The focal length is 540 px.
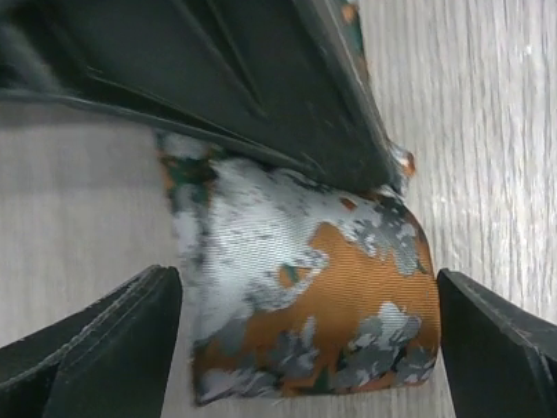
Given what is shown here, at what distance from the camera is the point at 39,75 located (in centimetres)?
11.5

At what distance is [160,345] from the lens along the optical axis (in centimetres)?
13.3

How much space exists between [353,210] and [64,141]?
3.80 inches

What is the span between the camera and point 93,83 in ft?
0.394

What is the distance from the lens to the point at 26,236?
176 millimetres

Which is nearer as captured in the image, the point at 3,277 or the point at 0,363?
the point at 0,363

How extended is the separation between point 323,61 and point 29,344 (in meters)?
0.076

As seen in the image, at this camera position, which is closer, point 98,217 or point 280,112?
point 280,112

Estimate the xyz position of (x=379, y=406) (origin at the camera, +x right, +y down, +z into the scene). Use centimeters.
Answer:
(3.1, 6.0, 16.2)

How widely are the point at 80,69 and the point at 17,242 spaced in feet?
0.265

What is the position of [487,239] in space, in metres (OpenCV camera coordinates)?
(0.063, 0.009, 0.158)

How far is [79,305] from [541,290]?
0.142 meters

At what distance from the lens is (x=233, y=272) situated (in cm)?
12.2

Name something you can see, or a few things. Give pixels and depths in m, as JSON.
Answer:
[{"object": "roll", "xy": [304, 297], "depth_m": 0.125}]

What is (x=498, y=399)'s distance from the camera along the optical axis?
9.7cm

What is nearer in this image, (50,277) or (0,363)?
(0,363)

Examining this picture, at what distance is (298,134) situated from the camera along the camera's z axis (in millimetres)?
125

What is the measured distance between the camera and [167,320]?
138mm
